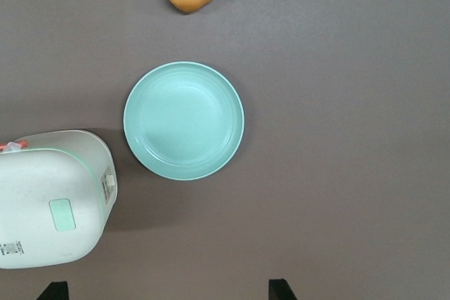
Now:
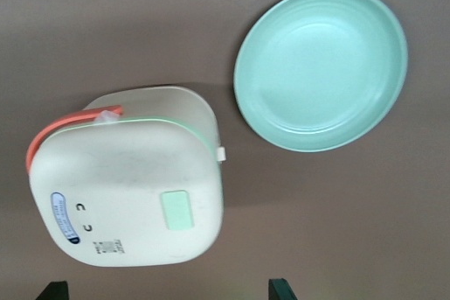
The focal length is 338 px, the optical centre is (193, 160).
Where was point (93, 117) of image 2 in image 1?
[3, 148]
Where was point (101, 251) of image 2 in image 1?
[5, 252]
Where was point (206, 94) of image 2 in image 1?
[104, 136]
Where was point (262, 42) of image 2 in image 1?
[143, 98]
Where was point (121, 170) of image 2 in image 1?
[20, 184]
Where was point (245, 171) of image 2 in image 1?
[142, 199]
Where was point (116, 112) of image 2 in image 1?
[21, 144]
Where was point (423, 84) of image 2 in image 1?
[263, 128]
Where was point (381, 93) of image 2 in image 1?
[233, 134]
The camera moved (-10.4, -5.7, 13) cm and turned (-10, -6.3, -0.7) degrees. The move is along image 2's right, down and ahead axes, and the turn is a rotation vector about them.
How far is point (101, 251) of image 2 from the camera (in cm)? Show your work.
In image 1: (5, 252)
Lens distortion: small
Corrected for the turn = (5, 252) rotated by (10, 6.3, 0.7) degrees = (55, 186)
Shift in y = 186 - 251 = -65 px
Pixels from centre = 186 - 160 = 26 px
Depth = (focal length * move down - pixels from centre * move ahead) / shift = (338 * (-5.7) - 26 * 13) / (-65) = (-1926.6 - 338) / (-65) = -2264.6 / (-65) = 34.8 cm
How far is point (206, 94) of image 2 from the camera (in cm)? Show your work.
In image 1: (104, 136)
Lens distortion: small
Corrected for the turn = (104, 136) rotated by (10, 6.3, 0.7) degrees = (142, 76)
Shift in x = 142 - 206 = -64 px
Pixels from centre = 142 - 193 = -51 px
Depth = (focal length * move right - pixels from centre * move ahead) / shift = (338 * (-10.4) - (-51) * 13) / (-64) = (-3515.2 - (-663)) / (-64) = -2852.2 / (-64) = 44.6 cm
